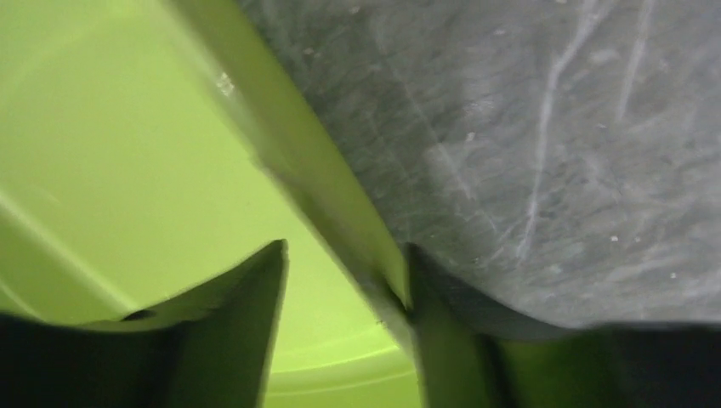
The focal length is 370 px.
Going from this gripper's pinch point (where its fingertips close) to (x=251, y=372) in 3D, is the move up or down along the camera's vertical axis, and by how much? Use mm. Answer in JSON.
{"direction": "down", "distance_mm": 29}

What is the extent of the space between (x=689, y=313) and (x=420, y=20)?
0.23 metres

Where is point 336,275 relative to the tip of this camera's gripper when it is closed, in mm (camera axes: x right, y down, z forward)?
(-9, 28, 93)

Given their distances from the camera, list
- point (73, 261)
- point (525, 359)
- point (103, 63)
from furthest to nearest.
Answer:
point (73, 261), point (103, 63), point (525, 359)

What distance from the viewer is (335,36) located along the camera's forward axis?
0.516 feet

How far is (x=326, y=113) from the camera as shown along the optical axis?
0.585ft

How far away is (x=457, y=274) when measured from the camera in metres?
0.23

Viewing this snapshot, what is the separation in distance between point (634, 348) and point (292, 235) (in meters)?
0.21

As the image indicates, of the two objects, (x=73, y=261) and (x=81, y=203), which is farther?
(x=73, y=261)

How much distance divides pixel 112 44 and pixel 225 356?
0.541 feet

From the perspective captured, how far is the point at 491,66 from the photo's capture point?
154 mm

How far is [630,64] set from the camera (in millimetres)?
145

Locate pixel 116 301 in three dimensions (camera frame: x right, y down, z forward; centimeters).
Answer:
(-19.5, 7.6, 29.2)

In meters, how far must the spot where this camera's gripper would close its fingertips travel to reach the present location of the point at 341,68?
0.08

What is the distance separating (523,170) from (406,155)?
0.188 ft

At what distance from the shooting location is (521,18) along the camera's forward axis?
142mm

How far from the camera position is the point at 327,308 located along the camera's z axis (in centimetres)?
26.3

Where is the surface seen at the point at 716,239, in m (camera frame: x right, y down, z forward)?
(0.180, 0.017, 0.184)

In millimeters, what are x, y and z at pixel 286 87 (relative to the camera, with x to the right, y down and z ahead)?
(-33, -53, 165)

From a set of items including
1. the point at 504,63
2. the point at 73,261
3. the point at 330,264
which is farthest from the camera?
the point at 73,261

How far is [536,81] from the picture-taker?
0.506ft

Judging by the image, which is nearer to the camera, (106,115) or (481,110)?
(481,110)

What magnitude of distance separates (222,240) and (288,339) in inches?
4.13

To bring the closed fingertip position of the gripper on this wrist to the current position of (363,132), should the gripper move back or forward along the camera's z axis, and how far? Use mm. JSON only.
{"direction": "forward", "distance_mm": 32}

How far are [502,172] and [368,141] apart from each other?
2.70 inches

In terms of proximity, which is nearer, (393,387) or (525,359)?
(525,359)

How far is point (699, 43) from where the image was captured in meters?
0.14
